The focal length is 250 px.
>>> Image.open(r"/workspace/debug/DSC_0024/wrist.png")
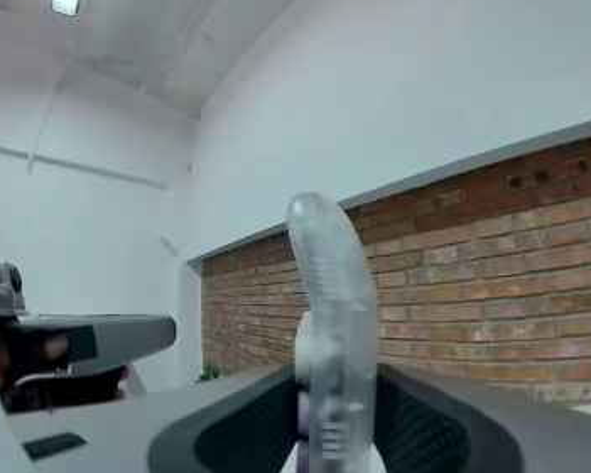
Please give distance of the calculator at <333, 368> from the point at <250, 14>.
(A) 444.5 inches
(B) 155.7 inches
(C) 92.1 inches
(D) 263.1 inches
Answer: C
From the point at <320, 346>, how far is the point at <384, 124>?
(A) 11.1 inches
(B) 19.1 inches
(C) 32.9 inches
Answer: C
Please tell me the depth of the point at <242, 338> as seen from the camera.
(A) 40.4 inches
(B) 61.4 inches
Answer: B
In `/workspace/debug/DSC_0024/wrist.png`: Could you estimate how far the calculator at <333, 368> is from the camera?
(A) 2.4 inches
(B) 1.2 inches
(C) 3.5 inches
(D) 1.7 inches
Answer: C
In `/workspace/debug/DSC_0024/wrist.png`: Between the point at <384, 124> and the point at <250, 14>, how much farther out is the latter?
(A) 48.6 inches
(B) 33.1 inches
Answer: B
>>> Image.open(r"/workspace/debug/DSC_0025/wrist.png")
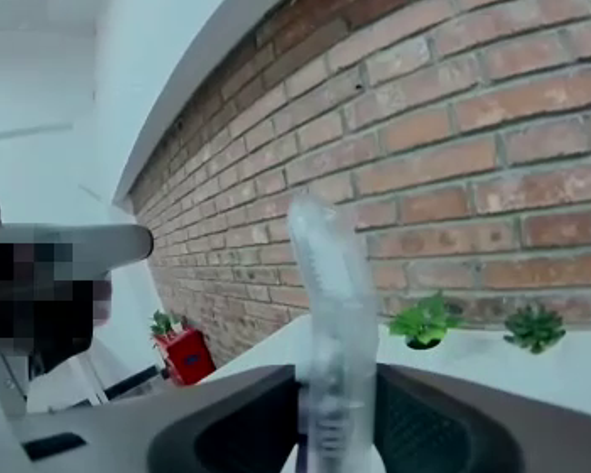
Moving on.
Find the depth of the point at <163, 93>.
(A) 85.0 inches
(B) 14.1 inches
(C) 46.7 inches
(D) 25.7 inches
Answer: D
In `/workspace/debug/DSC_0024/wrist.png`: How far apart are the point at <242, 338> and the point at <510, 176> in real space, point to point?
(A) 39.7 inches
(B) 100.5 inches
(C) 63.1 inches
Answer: C
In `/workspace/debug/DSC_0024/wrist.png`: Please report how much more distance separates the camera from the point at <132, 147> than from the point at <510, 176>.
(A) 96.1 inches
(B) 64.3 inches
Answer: B
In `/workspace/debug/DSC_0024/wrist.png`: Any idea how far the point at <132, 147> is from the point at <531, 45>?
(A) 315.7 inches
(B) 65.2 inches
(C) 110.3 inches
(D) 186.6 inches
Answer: C
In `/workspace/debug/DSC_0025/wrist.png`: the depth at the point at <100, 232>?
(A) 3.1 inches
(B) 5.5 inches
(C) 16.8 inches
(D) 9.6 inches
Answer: B
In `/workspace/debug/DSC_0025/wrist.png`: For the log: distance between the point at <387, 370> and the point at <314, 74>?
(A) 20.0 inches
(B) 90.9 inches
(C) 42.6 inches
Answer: A
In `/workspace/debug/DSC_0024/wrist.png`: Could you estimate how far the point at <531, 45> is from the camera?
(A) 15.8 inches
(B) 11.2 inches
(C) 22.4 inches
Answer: A
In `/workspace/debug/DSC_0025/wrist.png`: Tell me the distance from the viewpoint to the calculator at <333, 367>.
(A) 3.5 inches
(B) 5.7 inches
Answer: A
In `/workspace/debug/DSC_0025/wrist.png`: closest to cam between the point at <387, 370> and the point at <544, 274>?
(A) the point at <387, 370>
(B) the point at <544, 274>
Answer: A
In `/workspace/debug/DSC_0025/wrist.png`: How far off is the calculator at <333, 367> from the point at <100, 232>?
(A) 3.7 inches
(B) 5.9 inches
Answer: B
